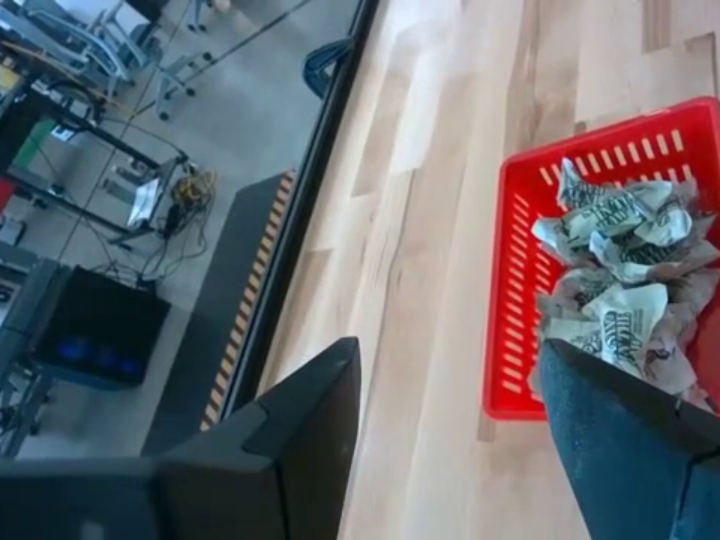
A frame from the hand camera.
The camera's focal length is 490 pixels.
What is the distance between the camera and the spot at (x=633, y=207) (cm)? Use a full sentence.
Measured from the camera, the spot at (x=633, y=207) is 22.5 cm away.
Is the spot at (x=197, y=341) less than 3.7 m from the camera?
yes
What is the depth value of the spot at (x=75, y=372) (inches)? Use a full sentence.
The spot at (x=75, y=372) lies at roughly 96.9 in from the camera.
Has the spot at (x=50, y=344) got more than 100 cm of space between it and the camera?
yes
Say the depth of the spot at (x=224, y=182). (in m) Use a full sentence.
The spot at (x=224, y=182) appears at a camera distance of 3.103 m.
